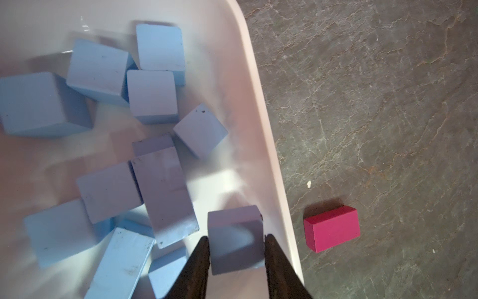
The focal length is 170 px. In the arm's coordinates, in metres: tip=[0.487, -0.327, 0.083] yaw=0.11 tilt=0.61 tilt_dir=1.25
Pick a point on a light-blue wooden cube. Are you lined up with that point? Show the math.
Light-blue wooden cube: pixel (232, 223)
Spot straight below the gripper: (237, 243)
Gap right in the picture: about -0.005 m
Gap up in the picture: about 0.014 m
Picture right, in the arm's axes = (cos(yaw), sin(yaw)) = (cos(0.11), sin(0.11)) = (0.994, 0.110)
Picture up, in the arm's axes = (-sin(yaw), cos(yaw)) = (-0.110, 0.994)
Move = gap right * picture right + gap up * picture up = -0.005 * (0.994, 0.110) + 0.014 * (-0.110, 0.994) = (-0.007, 0.013) m
New position = tip + move = (0.487, -0.327) + (-0.007, 0.013) = (0.480, -0.314) m
Length of the move = sqrt((-0.007)^2 + 0.013^2) = 0.015 m
Lined up (within 0.02 m)? 0.015 < 0.02, so yes
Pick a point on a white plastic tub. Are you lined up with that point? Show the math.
White plastic tub: pixel (258, 103)
Spot straight below the gripper: (237, 243)
Gap right in the picture: about 0.012 m
Gap up in the picture: about 0.076 m
Picture right, in the arm's axes = (cos(yaw), sin(yaw)) = (cos(0.11), sin(0.11)) = (0.994, 0.110)
Picture up, in the arm's axes = (-sin(yaw), cos(yaw)) = (-0.110, 0.994)
Move = gap right * picture right + gap up * picture up = 0.012 * (0.994, 0.110) + 0.076 * (-0.110, 0.994) = (0.004, 0.077) m
New position = tip + move = (0.487, -0.327) + (0.004, 0.077) = (0.491, -0.250) m
Length of the move = sqrt(0.004^2 + 0.077^2) = 0.077 m
Lined up (within 0.02 m)? 0.077 >= 0.02, so no
